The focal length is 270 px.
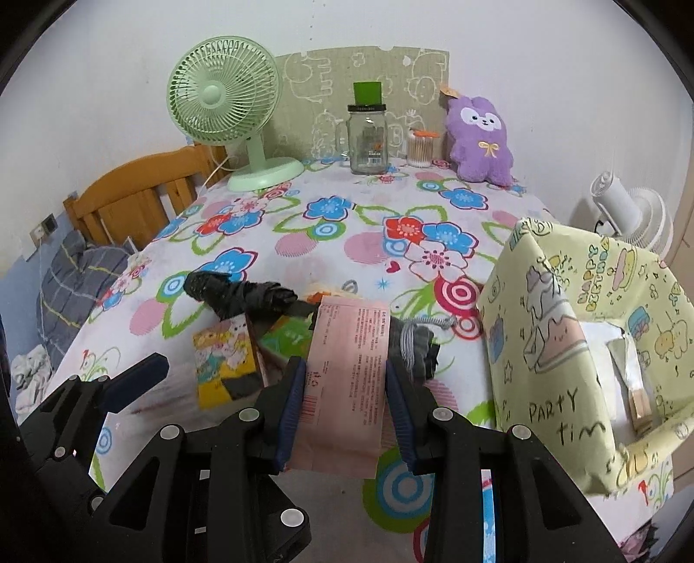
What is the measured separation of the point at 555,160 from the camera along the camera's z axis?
472 millimetres

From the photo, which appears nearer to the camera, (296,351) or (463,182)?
(296,351)

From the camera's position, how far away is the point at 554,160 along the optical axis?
47.4 centimetres

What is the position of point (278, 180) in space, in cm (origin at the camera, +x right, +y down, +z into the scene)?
(-13.2, -23.0, 48.1)

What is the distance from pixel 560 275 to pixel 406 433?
169mm

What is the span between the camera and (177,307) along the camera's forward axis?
25.1 centimetres

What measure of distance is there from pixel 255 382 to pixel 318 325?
0.066m

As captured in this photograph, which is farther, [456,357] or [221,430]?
[456,357]

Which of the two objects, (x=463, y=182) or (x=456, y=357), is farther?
(x=463, y=182)

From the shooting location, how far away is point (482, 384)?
0.549ft

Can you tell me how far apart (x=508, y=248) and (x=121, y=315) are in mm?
404

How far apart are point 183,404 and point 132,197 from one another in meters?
0.868

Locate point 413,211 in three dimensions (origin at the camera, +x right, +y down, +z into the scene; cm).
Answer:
(9.6, -12.1, 35.4)

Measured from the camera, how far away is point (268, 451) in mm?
65

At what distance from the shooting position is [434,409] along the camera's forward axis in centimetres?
7.8

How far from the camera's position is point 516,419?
4.30 inches

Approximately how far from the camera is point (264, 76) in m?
0.301

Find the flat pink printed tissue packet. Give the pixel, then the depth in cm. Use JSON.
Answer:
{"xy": [347, 381], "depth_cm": 11.4}
